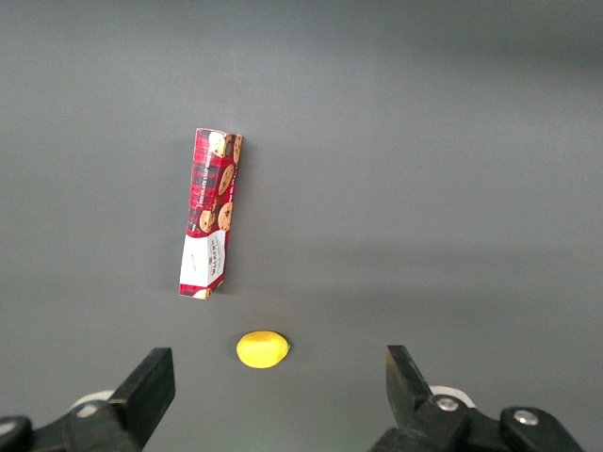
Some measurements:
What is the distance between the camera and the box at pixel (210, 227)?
501 millimeters.
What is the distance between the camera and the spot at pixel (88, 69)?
515 millimeters.
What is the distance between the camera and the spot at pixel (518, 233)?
579 millimeters.
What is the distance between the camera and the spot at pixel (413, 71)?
523 millimeters.
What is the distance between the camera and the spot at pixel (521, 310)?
606 millimeters.
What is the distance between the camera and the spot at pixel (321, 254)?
579 millimeters.
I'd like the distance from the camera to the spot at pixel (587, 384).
637 millimeters.
